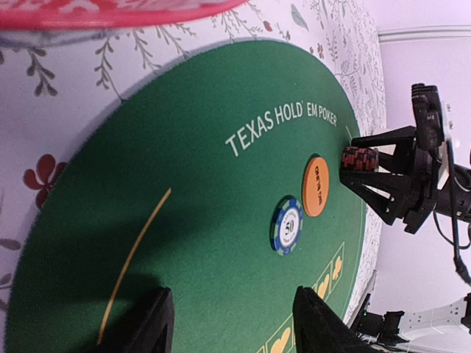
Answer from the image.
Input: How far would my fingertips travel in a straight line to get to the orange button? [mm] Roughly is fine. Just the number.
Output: 129
